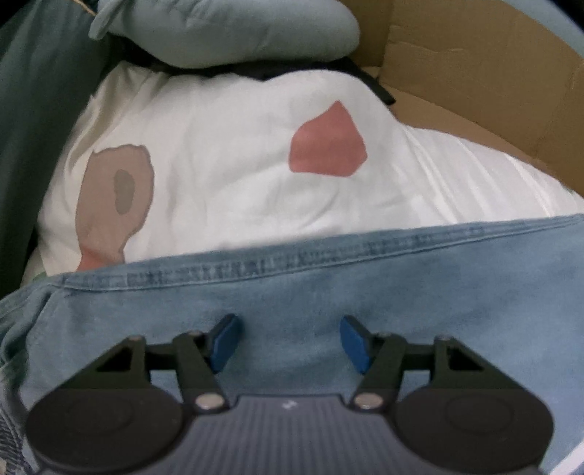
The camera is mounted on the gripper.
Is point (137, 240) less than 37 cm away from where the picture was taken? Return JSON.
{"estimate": true}

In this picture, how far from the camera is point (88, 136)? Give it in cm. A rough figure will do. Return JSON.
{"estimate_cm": 17}

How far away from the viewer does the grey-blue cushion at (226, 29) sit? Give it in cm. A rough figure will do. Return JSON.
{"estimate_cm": 16}

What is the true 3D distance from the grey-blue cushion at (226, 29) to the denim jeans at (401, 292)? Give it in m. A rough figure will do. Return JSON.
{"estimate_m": 0.23}

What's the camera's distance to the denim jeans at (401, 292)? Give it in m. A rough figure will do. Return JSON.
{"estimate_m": 0.16}

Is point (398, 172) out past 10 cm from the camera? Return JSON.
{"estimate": true}

